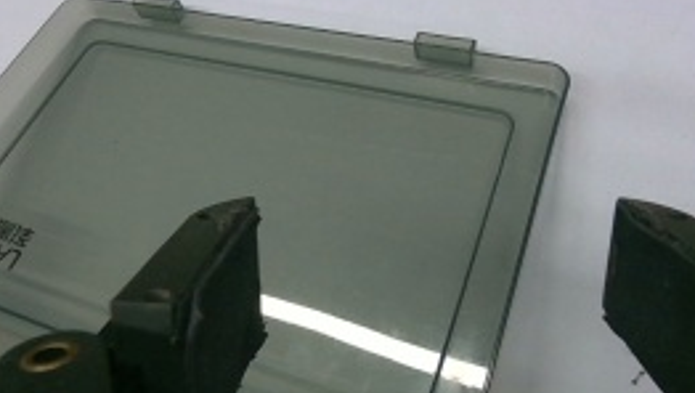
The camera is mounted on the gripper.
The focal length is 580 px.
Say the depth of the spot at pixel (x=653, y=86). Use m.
approx. 0.174 m

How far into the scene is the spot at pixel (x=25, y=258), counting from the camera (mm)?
approx. 212 mm

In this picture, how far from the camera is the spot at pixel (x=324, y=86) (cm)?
approx. 20.7 cm

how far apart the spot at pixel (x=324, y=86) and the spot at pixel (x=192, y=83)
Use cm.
approx. 5.3 cm

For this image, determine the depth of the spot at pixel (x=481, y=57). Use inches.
approx. 7.6 in

